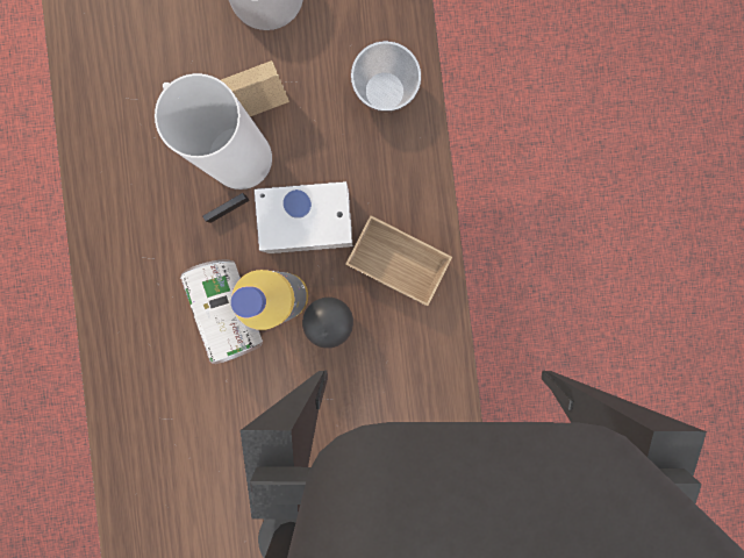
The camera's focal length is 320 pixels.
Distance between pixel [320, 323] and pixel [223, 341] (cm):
12
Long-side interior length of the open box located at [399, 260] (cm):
12
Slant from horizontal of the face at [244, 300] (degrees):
0
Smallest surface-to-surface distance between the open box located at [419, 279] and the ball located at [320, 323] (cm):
5
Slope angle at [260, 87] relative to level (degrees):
89
